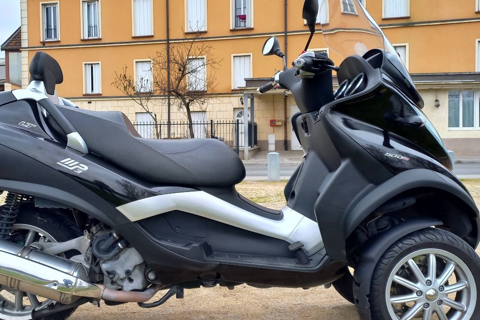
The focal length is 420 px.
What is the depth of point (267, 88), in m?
2.04
